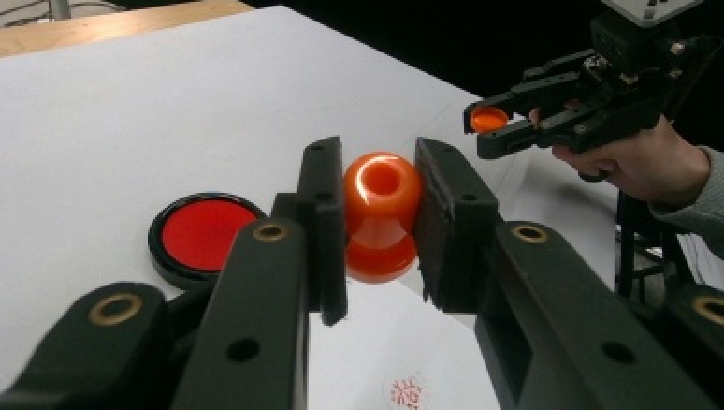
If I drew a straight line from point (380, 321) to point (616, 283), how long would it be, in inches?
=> 8 in.
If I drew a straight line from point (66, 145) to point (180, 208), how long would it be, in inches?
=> 4 in.
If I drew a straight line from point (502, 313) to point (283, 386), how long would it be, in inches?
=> 2 in.
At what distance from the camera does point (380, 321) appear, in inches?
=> 9 in.
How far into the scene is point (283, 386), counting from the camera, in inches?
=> 2 in.
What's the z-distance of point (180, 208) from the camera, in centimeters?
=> 24 cm.
